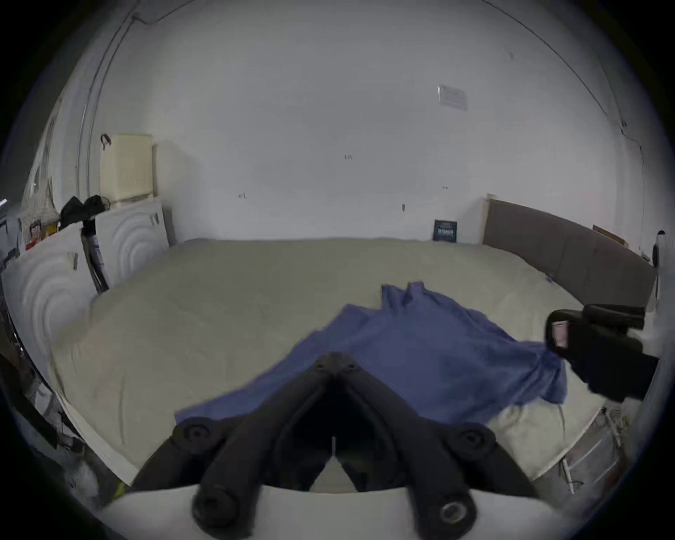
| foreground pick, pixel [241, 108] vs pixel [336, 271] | pixel [336, 271] |
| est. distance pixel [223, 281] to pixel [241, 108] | 106.4 cm |
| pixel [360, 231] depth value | 117.2 cm |
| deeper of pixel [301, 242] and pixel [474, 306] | pixel [301, 242] |
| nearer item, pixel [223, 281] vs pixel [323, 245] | pixel [223, 281] |
